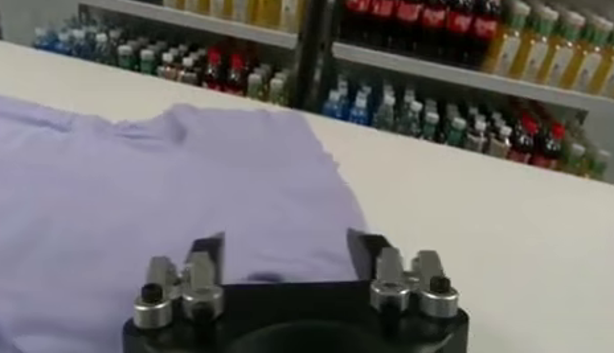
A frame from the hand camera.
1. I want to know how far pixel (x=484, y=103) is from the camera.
I'd estimate 149.3 centimeters.
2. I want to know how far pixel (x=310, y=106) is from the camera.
I'd estimate 131.3 centimeters.
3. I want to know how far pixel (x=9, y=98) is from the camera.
I'd estimate 40.7 centimeters.
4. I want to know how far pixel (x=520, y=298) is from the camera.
I'd estimate 30.2 centimeters.
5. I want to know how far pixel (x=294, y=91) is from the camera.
I'd estimate 126.2 centimeters.
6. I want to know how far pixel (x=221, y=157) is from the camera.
I'd estimate 39.1 centimeters.
